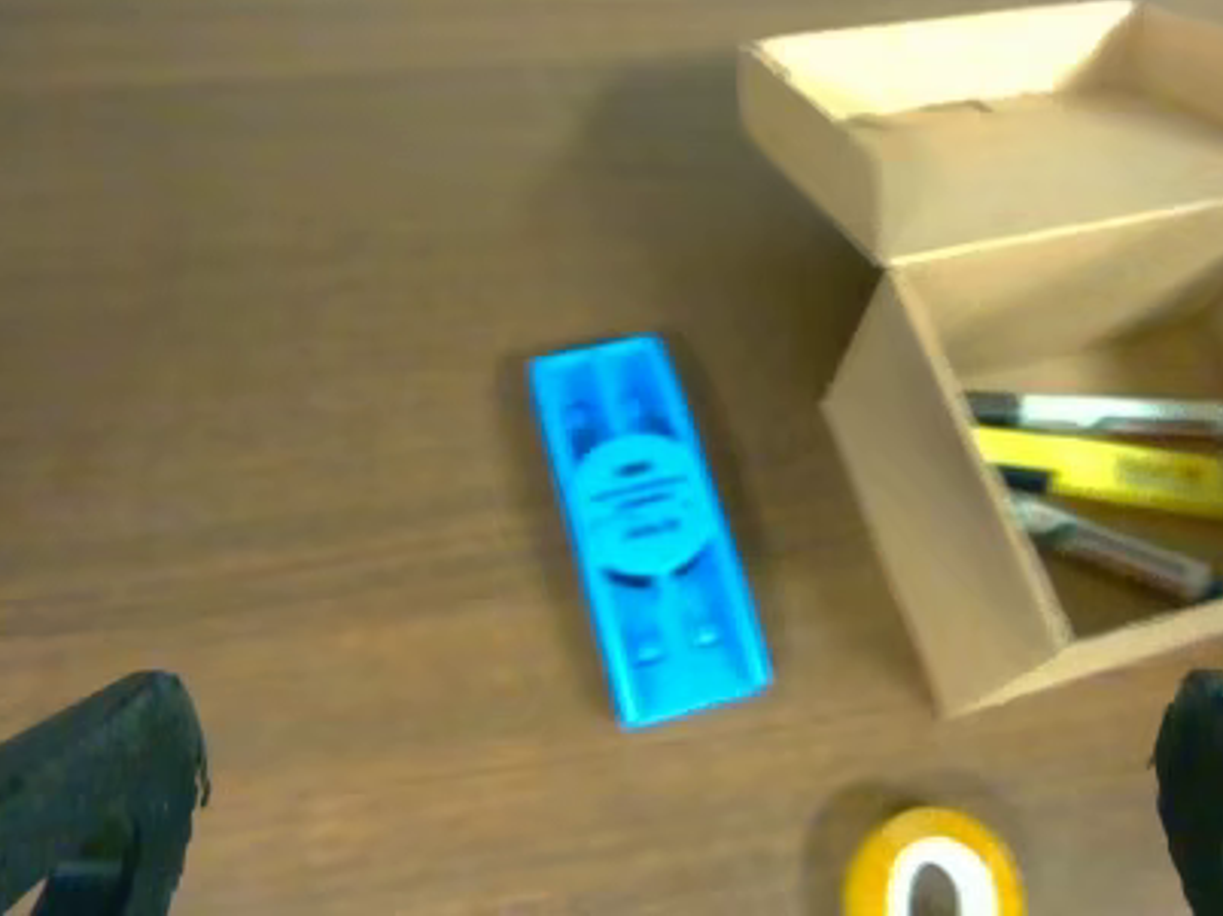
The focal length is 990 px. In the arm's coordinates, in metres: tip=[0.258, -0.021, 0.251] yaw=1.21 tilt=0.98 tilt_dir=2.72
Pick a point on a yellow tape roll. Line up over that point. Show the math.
Yellow tape roll: pixel (926, 838)
Spot straight below the gripper: (614, 872)
Offset right in the image ≈ 0.101 m
Offset up in the image ≈ 0.010 m
Image right, in the arm's axes = (cos(yaw), sin(yaw)) = (cos(1.21), sin(1.21)) = (0.353, 0.936)
Image up, in the arm's axes = (-sin(yaw), cos(yaw)) = (-0.936, 0.353)
Move = offset right × image right + offset up × image up = 0.101 × (0.353, 0.936) + 0.010 × (-0.936, 0.353) = (0.026, 0.098) m
Target = tip + move = (0.258, -0.021) + (0.026, 0.098) = (0.284, 0.077) m
Length of the move = √(0.026² + 0.098²) = 0.101 m
Lined up before the move (within 0.02 m)? 0.101 ≥ 0.02, so no
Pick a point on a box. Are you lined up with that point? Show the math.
Box: pixel (1075, 159)
Spot straight below the gripper: (614, 872)
Offset right in the image ≈ 0.171 m
Offset up in the image ≈ 0.254 m
Image right, in the arm's axes = (cos(yaw), sin(yaw)) = (cos(1.21), sin(1.21)) = (0.353, 0.936)
Image up, in the arm's axes = (-sin(yaw), cos(yaw)) = (-0.936, 0.353)
Move = offset right × image right + offset up × image up = 0.171 × (0.353, 0.936) + 0.254 × (-0.936, 0.353) = (-0.177, 0.250) m
Target = tip + move = (0.258, -0.021) + (-0.177, 0.250) = (0.081, 0.229) m
Length of the move = √((-0.177)² + 0.250²) = 0.306 m
Lined up (within 0.02 m)? 0.306 ≥ 0.02, so no
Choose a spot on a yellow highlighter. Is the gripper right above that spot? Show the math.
Yellow highlighter: pixel (1108, 473)
Spot straight below the gripper: (614, 872)
Offset right in the image ≈ 0.192 m
Offset up in the image ≈ 0.145 m
Image right, in the arm's axes = (cos(yaw), sin(yaw)) = (cos(1.21), sin(1.21)) = (0.353, 0.936)
Image up, in the arm's axes = (-sin(yaw), cos(yaw)) = (-0.936, 0.353)
Move = offset right × image right + offset up × image up = 0.192 × (0.353, 0.936) + 0.145 × (-0.936, 0.353) = (-0.068, 0.231) m
Target = tip + move = (0.258, -0.021) + (-0.068, 0.231) = (0.190, 0.210) m
Length of the move = √((-0.068)² + 0.231²) = 0.241 m
Lined up (within 0.02 m)? 0.241 ≥ 0.02, so no
